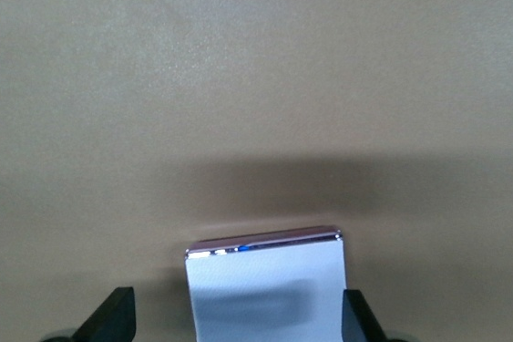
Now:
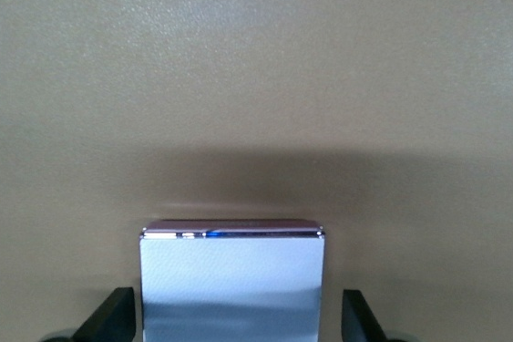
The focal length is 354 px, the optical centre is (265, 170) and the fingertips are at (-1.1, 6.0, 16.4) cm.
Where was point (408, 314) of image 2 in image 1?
[425, 303]
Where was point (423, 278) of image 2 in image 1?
[438, 268]
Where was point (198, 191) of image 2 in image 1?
[226, 207]
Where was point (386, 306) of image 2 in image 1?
[407, 296]
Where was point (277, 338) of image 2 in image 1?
[312, 334]
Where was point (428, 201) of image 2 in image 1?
[436, 196]
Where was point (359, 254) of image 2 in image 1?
[377, 251]
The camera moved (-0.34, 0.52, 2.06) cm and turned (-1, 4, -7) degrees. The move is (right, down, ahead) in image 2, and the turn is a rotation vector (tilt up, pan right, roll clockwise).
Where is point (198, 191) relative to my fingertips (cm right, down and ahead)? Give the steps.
In image 1: (226, 207)
Lens distortion: small
Without the rotation = (226, 207) rotated by (1, -4, 7) degrees = (197, 195)
Shift in y = 195 - 191 = 4 px, too small to triangulate
Estimated depth ≈ 15.0 cm
Right of the camera = (x - centre x) × depth / focal length = (198 - 265) × 15.0 / 354 = -2.8 cm
Down from the camera = (y - centre y) × depth / focal length = (191 - 170) × 15.0 / 354 = 0.9 cm
From the fingertips = (right, down, depth) - fingertips = (-2.8, 0.9, 15.0) - (-1.1, 6.0, 16.4) = (-1.7, -5.1, -1.4) cm
Between the fingers? no
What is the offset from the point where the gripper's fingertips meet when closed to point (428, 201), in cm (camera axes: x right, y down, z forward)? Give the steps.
In image 1: (436, 196)
Lens distortion: small
Without the rotation = (436, 196) rotated by (1, -4, 7) degrees = (402, 208)
Shift in x = 402 - 428 = -26 px
Pixels from centre = 402 - 265 = 137 px
Depth = (focal length × move right - pixels from centre × move ahead) / shift = (354 × (-0.34) - 137 × 2.06) / (-26) = (-120.36 - 282.22) / (-26) = -402.58 / (-26) = 15.5 cm
Right of the camera = (x - centre x) × depth / focal length = (428 - 265) × 15.5 / 354 = 7.1 cm
Down from the camera = (y - centre y) × depth / focal length = (201 - 170) × 15.5 / 354 = 1.4 cm
From the fingertips = (right, down, depth) - fingertips = (7.1, 1.4, 15.5) - (-1.1, 6.0, 16.4) = (8.2, -4.6, -0.9) cm
Between the fingers? no
